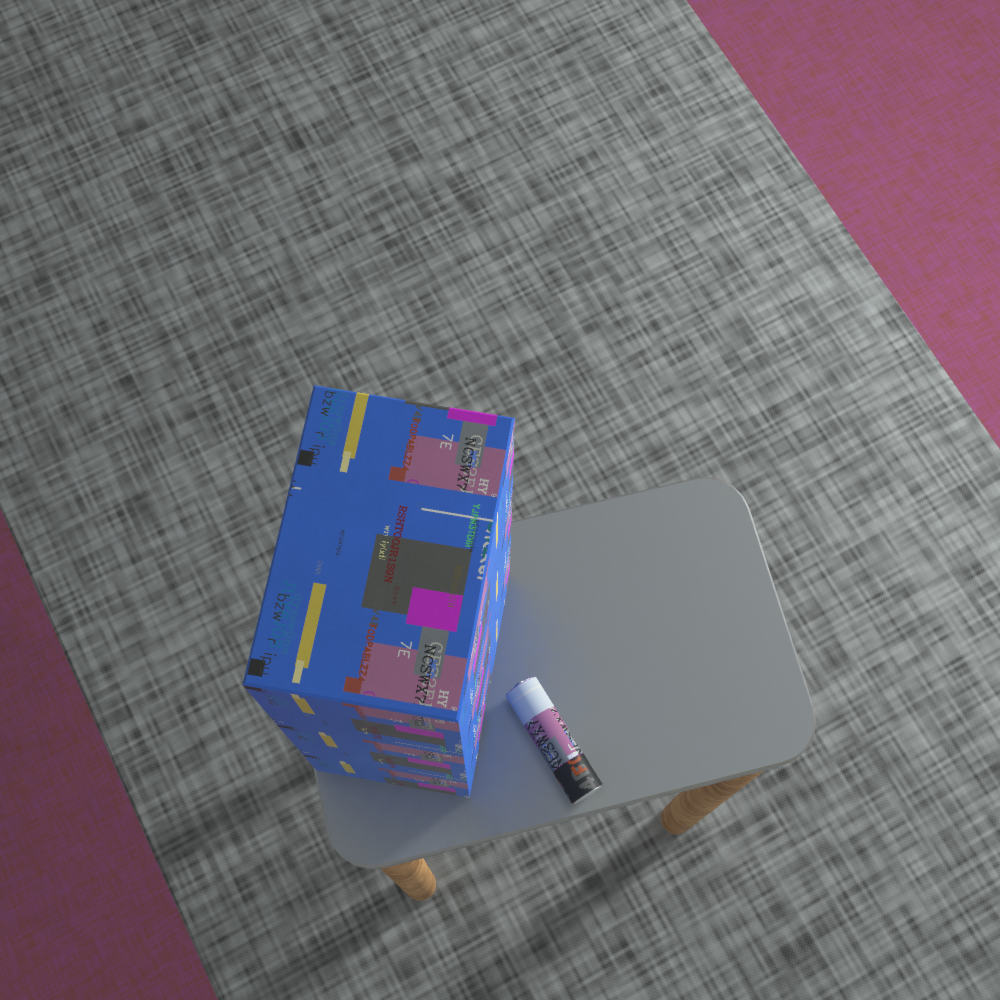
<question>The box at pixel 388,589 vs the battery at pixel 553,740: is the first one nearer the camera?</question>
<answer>yep</answer>
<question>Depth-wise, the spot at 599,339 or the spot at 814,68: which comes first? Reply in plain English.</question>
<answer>Comparing the spot at 599,339 with the spot at 814,68, the nearer to the camera is the spot at 599,339.</answer>
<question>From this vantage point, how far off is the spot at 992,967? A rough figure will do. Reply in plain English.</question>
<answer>From where the picture was taken, the spot at 992,967 is about 823 millimetres away.</answer>
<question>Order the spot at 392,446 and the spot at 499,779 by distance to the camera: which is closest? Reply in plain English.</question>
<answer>Looking at the spot at 392,446 and the spot at 499,779, the camera sits closer to the spot at 392,446.</answer>
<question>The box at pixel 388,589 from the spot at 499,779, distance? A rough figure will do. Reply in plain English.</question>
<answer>As the crow flies, the box at pixel 388,589 to the spot at 499,779 is 178 millimetres.</answer>
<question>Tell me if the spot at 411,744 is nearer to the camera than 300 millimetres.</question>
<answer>nope</answer>
